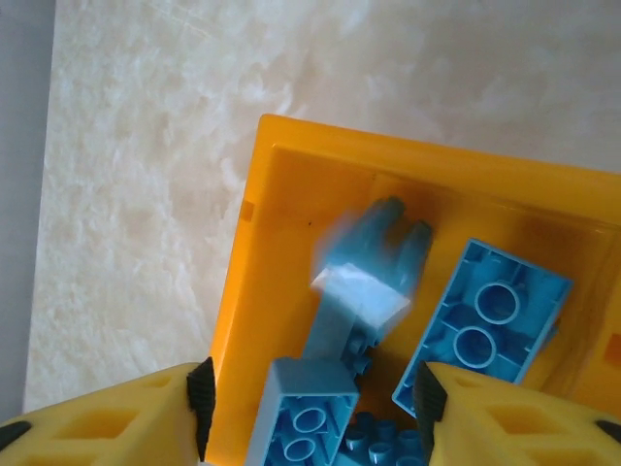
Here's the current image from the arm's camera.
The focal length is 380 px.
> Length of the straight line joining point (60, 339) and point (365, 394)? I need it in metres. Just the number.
0.386
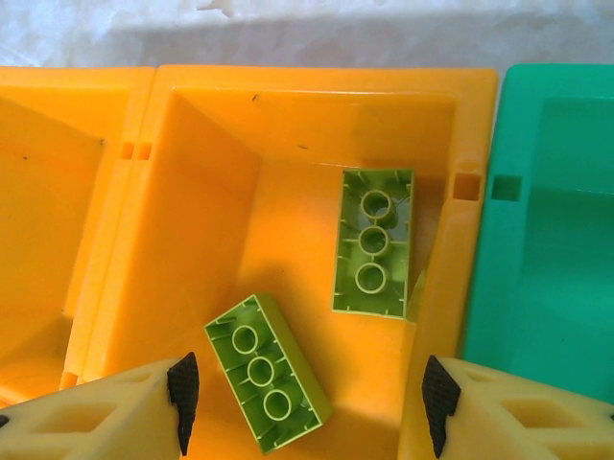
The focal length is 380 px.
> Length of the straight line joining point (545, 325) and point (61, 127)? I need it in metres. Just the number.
0.274
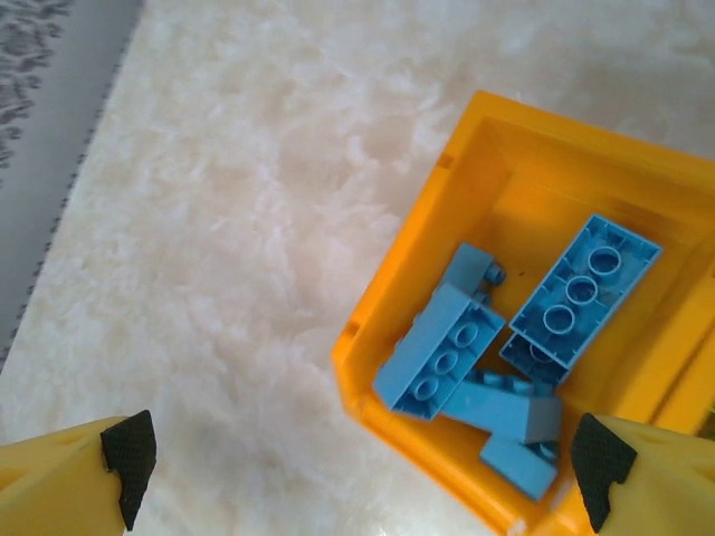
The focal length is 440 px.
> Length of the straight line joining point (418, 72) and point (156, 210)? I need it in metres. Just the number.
0.266
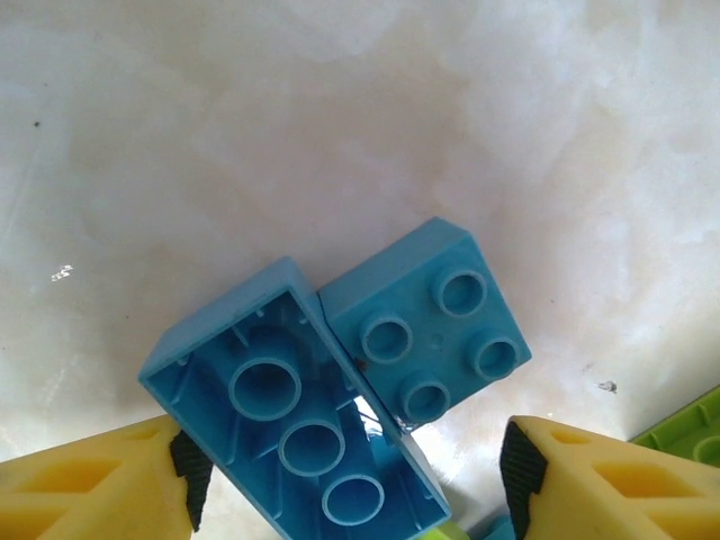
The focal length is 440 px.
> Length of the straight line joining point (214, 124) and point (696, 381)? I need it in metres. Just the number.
0.146
